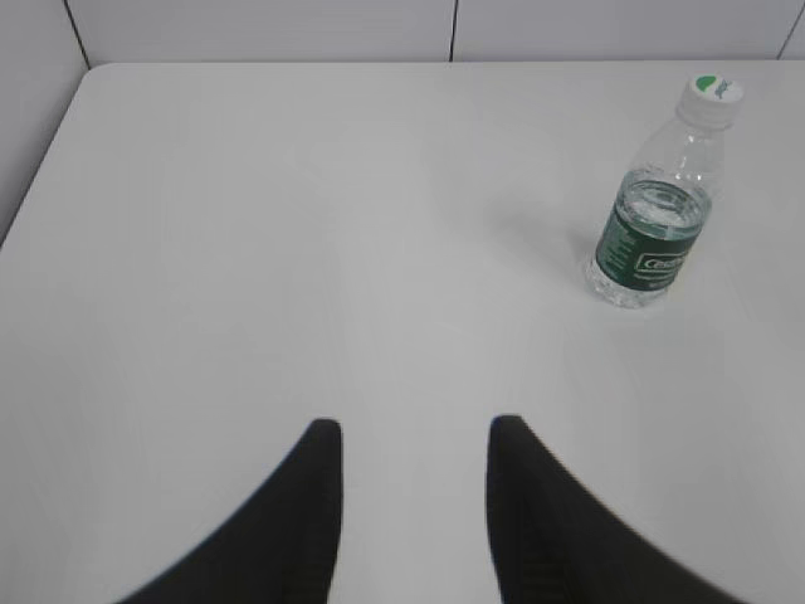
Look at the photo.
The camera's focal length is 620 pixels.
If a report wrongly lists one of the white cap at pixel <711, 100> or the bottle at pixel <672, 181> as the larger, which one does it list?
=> The white cap
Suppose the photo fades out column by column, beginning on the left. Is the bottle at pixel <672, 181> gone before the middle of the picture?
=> No
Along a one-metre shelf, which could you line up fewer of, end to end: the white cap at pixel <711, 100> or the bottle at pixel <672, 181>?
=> The bottle
